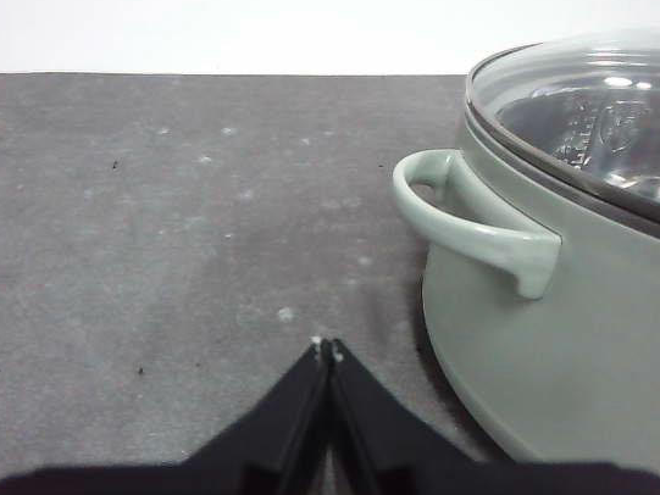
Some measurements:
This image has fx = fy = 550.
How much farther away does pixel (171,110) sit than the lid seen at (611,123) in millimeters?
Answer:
300
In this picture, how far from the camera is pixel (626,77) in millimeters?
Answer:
310
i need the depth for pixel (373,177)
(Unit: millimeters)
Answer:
491
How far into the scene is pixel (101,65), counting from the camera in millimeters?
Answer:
729
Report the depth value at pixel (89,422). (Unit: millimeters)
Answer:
262
